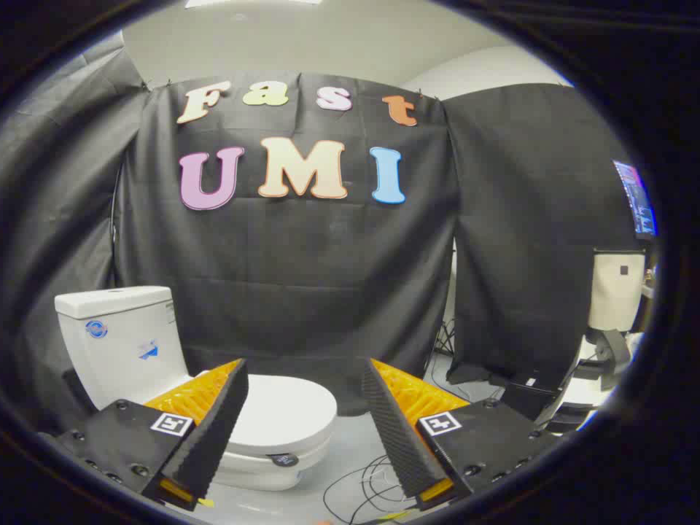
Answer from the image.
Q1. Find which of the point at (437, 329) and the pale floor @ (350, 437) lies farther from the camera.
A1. the point at (437, 329)

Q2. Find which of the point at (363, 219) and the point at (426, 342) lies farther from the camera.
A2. the point at (426, 342)

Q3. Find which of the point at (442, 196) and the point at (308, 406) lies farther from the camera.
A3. the point at (442, 196)

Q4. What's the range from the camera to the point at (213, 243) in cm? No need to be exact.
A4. 78 centimetres

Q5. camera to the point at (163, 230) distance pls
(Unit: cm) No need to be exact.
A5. 72 centimetres

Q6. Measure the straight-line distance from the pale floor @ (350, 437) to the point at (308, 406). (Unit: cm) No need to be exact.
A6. 50 centimetres

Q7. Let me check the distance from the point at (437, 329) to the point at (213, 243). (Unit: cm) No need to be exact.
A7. 111 centimetres

